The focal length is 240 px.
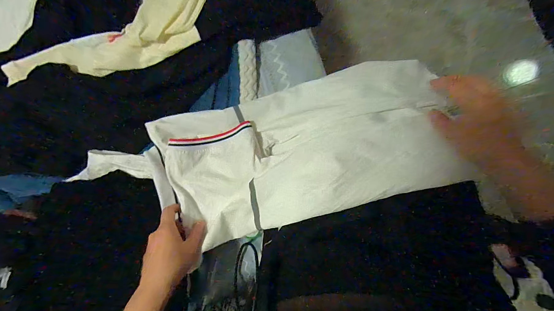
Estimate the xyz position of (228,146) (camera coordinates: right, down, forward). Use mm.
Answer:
(-87, -16, 427)

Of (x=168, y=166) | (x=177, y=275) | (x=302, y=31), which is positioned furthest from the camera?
(x=302, y=31)

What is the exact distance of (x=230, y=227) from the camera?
0.410 m

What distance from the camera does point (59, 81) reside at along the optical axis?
0.450m

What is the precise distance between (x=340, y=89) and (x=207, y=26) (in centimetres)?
26.5

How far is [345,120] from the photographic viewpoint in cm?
39.6

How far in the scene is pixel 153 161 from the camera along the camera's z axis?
0.423m

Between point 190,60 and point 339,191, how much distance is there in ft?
1.164

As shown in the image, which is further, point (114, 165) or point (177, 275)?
point (114, 165)

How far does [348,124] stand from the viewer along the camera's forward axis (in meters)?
0.390

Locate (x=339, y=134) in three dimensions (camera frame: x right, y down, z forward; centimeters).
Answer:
(10.1, -3.4, 38.5)

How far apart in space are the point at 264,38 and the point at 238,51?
0.065 meters

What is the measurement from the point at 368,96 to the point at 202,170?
0.312 meters

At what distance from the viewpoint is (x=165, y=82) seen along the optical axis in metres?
0.453

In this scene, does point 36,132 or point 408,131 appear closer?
point 408,131

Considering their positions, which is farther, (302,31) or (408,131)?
(302,31)

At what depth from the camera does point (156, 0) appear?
0.426m

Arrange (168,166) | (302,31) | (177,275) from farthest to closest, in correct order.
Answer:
(302,31) > (168,166) > (177,275)

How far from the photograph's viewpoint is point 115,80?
45.0cm

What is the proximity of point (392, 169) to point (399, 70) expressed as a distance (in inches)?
7.07

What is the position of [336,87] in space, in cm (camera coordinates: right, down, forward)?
(10.8, -12.4, 43.2)

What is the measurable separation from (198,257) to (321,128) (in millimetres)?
297

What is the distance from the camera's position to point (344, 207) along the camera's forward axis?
348mm
